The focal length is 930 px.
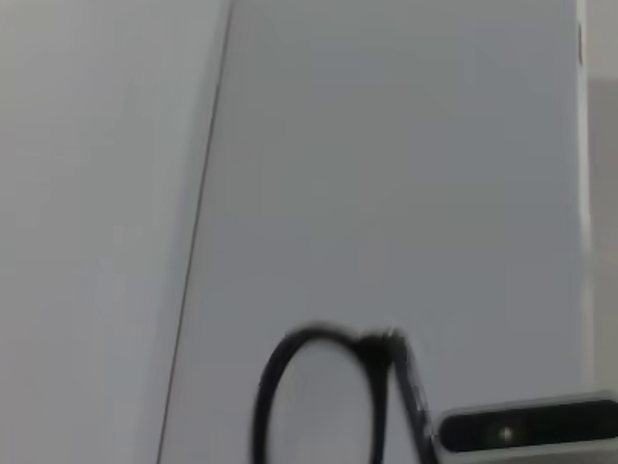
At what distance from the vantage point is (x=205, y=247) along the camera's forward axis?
907 mm

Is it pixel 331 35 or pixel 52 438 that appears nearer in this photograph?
pixel 52 438

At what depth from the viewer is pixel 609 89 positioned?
1750mm

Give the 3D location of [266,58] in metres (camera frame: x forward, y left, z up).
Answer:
(0.972, 0.044, 0.182)

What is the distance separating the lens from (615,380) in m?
1.56

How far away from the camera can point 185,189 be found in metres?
0.90

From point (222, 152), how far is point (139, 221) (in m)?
0.16

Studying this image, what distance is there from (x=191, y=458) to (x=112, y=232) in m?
0.22

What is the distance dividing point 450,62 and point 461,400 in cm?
33.0

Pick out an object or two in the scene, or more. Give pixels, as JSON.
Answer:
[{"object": "glasses", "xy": [317, 457]}]

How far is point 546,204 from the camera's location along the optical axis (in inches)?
32.57

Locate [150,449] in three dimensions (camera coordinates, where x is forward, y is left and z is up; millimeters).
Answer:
(831, 139, -191)

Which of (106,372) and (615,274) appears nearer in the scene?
(106,372)

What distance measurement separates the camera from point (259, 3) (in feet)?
3.29

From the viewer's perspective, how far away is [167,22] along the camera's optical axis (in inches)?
34.42

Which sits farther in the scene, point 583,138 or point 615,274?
point 615,274

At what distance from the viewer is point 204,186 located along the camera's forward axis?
3.065ft

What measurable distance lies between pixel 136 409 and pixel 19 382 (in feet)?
0.53
